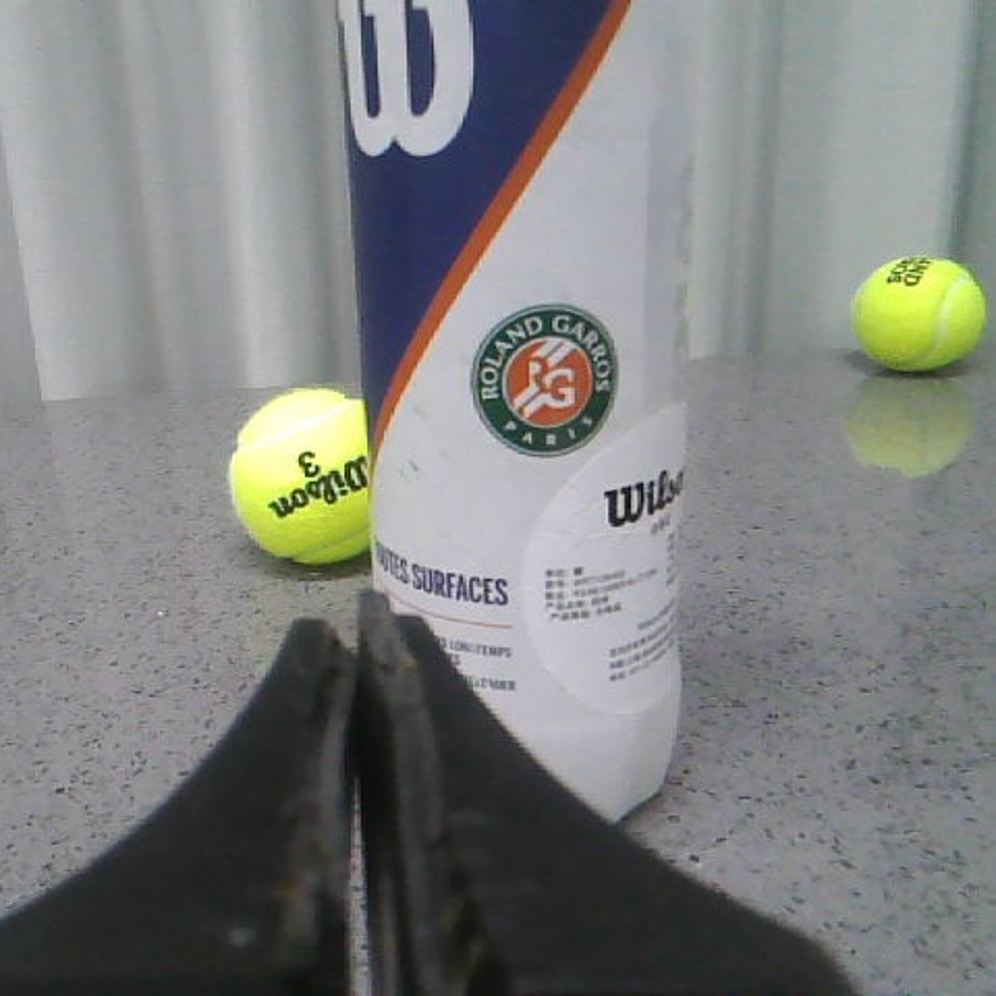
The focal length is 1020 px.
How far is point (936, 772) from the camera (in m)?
0.256
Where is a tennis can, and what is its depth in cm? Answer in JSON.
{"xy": [519, 129], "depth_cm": 18.1}
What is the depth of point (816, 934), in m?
0.211
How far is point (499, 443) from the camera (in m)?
0.203
